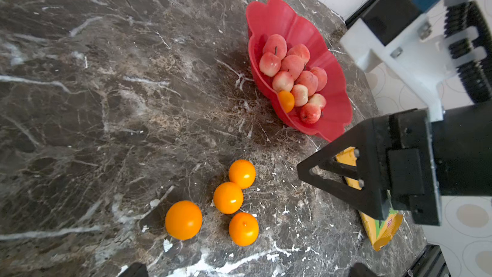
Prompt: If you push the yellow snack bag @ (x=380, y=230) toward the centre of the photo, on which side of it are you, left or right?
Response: right

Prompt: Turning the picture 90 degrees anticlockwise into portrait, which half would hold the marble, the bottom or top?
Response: bottom

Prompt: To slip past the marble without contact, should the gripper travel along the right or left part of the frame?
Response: right

